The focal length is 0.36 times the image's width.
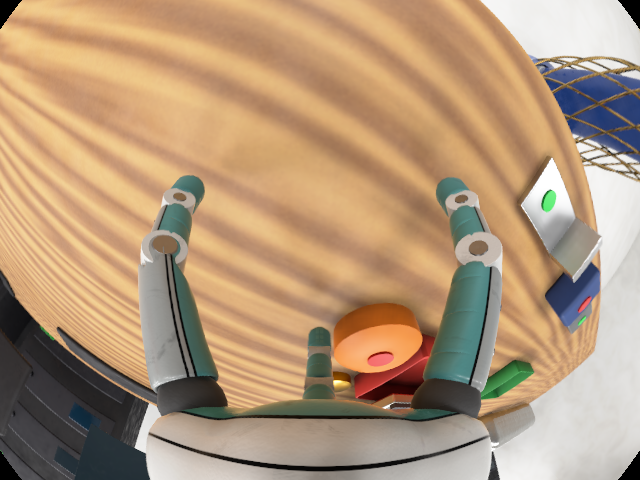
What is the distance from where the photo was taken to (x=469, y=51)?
9.2 centimetres

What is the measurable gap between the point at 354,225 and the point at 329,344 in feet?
0.298

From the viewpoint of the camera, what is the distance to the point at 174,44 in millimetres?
90

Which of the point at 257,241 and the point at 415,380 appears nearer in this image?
the point at 257,241

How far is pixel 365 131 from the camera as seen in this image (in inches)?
5.02

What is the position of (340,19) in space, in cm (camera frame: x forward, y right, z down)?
(9.0, 1.2, -12.7)

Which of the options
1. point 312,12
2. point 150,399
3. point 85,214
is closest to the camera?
point 312,12

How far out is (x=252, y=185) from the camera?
0.146m

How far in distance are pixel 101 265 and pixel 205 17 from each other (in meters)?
0.277

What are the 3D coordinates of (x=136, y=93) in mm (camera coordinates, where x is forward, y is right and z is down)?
(104, -131, -105)

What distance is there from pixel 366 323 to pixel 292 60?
0.204 meters

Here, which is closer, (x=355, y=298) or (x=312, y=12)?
(x=312, y=12)

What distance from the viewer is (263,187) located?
0.482ft

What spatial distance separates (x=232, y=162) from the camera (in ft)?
0.450

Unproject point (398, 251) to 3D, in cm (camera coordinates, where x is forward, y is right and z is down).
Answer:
(17.4, 6.2, 0.9)

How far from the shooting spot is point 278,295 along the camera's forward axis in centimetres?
19.9

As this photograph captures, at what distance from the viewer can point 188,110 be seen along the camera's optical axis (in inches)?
4.59

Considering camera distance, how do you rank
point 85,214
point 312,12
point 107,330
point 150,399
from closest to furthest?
point 312,12 → point 85,214 → point 107,330 → point 150,399

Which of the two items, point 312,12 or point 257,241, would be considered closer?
point 312,12

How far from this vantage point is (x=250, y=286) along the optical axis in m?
0.194

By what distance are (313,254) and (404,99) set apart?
0.126 metres

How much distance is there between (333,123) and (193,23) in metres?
0.119

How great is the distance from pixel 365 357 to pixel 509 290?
189 millimetres
